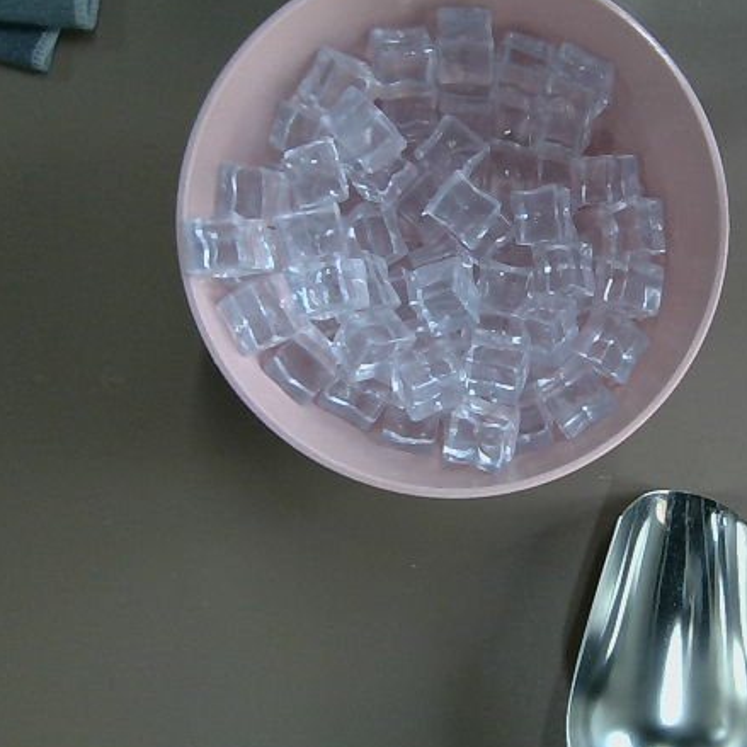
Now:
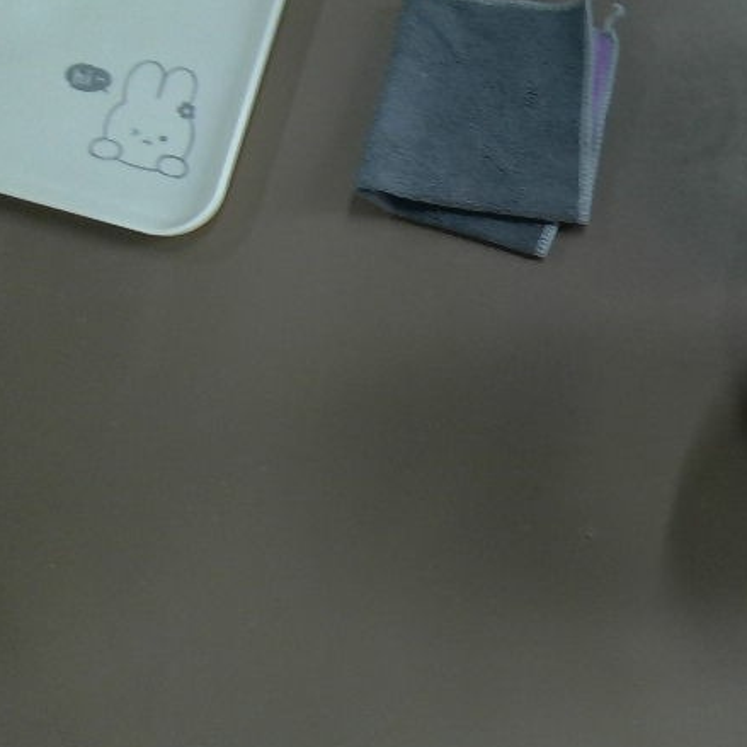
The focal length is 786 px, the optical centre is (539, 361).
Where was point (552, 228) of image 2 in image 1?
[50, 35]
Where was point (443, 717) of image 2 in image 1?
out of view
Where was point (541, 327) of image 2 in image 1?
[48, 151]
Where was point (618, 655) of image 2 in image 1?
[152, 508]
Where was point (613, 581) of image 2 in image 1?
[143, 429]
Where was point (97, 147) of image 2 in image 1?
out of view
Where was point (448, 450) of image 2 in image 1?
out of view
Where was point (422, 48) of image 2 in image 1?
out of view
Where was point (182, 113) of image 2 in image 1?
out of view
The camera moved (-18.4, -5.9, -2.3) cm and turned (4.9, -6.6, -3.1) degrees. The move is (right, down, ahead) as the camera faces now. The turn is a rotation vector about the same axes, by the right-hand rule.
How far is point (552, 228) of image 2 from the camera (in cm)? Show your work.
Same point in image 1: (50, 35)
Lens distortion: small
Corrected for the turn = (50, 35) rotated by (-4.9, 6.6, 3.1) degrees = (195, 107)
Parallax in x = 195 − 552 = -357 px
Pixels from centre = 195 − 539 = -344 px
Depth = (focal length × move right − pixels from centre × move ahead) / parallax = (786 × (-18.4) − (-344) × (-2.3)) / (-357) = (-14462.4 − 791.2) / (-357) = -15253.6 / (-357) = 42.7 cm
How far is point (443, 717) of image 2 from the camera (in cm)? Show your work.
Same point in image 1: out of view, so can't triangulate
Depth ≈ 40.8 cm
